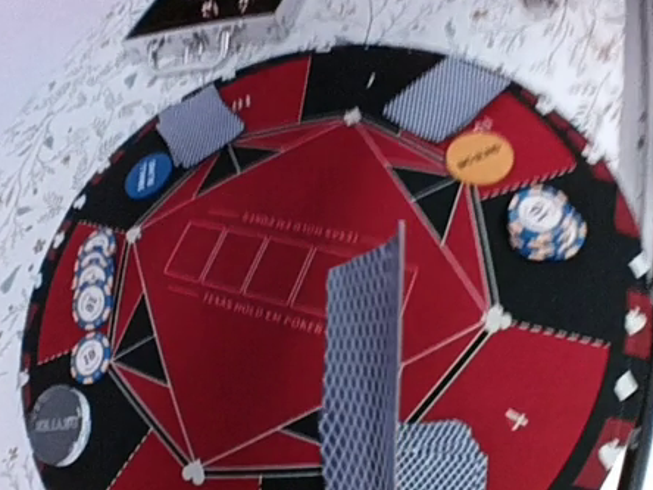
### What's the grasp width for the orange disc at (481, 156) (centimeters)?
approx. 4.9 cm

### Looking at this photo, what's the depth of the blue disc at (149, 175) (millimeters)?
approx. 389 mm

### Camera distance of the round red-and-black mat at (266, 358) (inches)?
approx. 12.1 in

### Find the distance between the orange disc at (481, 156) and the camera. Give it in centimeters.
approx. 34.5 cm

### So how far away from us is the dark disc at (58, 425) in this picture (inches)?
approx. 11.8 in

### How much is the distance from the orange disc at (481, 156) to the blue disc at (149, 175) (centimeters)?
approx. 27.8 cm

